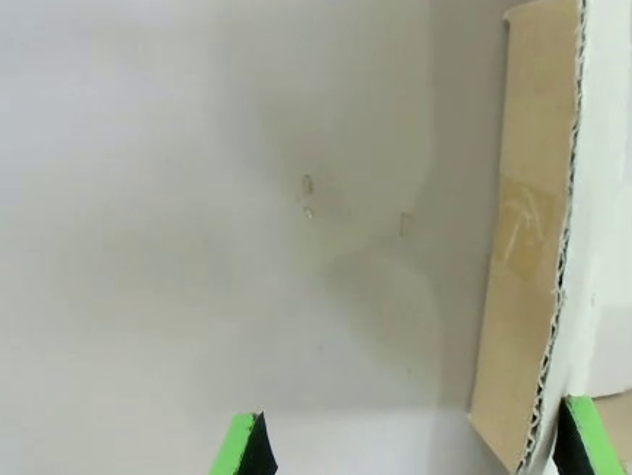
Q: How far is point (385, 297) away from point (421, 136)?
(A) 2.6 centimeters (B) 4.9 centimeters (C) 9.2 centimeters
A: C
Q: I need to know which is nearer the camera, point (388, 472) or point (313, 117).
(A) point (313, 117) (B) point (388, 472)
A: A
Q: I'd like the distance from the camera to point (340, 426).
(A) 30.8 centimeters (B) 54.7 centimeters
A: A
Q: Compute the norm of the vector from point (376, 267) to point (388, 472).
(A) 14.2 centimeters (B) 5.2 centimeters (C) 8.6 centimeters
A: A
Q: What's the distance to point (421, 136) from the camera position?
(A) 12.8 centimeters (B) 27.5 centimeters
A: B
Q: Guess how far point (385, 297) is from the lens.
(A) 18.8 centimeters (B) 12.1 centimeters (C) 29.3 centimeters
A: C
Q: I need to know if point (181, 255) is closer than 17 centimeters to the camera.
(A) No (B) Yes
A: A
